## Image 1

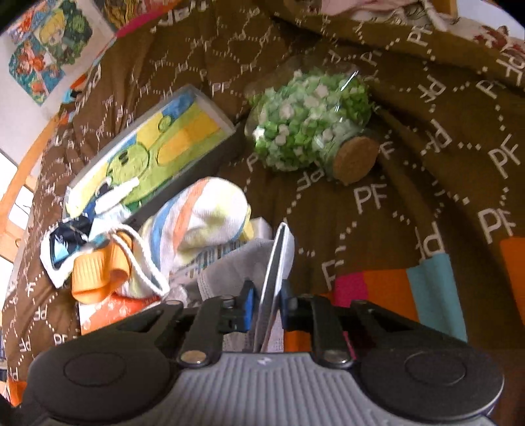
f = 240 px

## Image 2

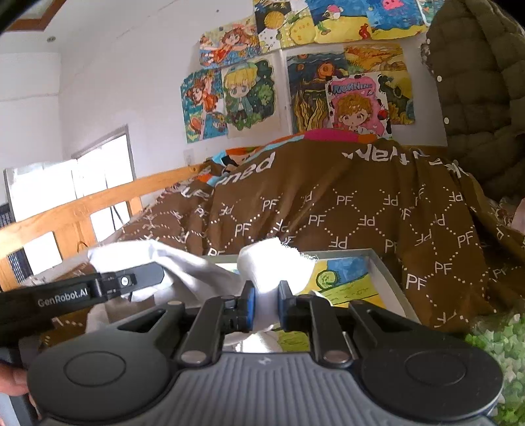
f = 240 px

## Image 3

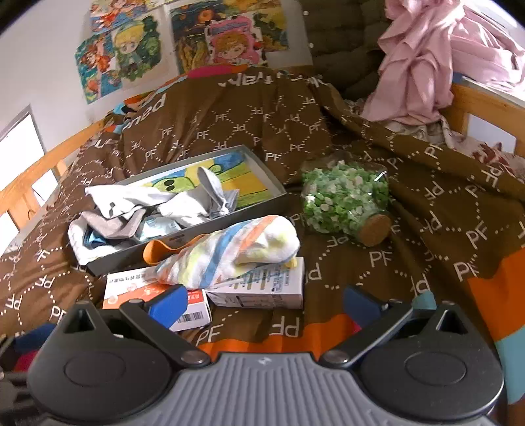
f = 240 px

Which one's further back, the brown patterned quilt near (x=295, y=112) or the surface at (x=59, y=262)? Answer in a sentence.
That's the brown patterned quilt near (x=295, y=112).
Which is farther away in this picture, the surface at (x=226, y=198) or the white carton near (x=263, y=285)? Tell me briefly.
Looks like the surface at (x=226, y=198).
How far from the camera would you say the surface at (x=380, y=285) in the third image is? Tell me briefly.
24.3 cm.
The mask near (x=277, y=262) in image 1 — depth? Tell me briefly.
12.7 cm from the camera.
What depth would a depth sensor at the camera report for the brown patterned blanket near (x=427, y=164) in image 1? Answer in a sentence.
Its depth is about 15.5 cm.
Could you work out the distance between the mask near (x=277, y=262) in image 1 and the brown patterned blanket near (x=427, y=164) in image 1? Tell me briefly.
Roughly 14.0 cm.
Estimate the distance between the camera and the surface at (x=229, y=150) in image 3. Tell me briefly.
55.4 cm.
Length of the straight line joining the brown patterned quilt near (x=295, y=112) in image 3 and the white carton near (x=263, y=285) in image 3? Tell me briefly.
Approximately 47.7 cm.
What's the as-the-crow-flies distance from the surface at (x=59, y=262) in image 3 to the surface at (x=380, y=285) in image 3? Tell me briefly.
roughly 48.2 cm
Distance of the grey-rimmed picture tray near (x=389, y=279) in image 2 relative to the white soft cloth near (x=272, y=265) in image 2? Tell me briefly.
24.1 cm or so.
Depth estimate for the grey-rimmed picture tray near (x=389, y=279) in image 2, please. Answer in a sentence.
The camera is 30.5 cm from the grey-rimmed picture tray near (x=389, y=279) in image 2.
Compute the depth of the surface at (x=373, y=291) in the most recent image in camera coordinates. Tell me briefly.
Maybe 23.6 cm.
